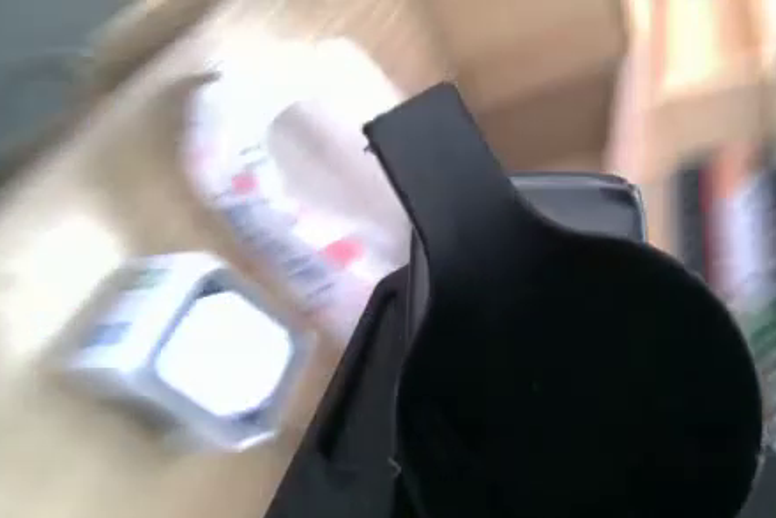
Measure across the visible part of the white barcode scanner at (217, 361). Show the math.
True size ≈ 12.2 cm
Edges: (116, 299), (283, 402)
Apparent size = √((283 − 116)² + (402 − 299)²) = 196 px
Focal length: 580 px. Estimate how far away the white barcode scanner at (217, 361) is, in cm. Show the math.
Depth = focal length × true size ÷ apparent size = 580 × 12.2 ÷ 196 = 36.1 cm
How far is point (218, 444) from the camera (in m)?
0.371
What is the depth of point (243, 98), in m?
0.403
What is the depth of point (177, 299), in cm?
35.1
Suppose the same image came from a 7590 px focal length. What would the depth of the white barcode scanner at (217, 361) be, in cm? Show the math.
Depth = focal length × true size ÷ apparent size = 7590 × 12.2 ÷ 196 = 472.4 cm
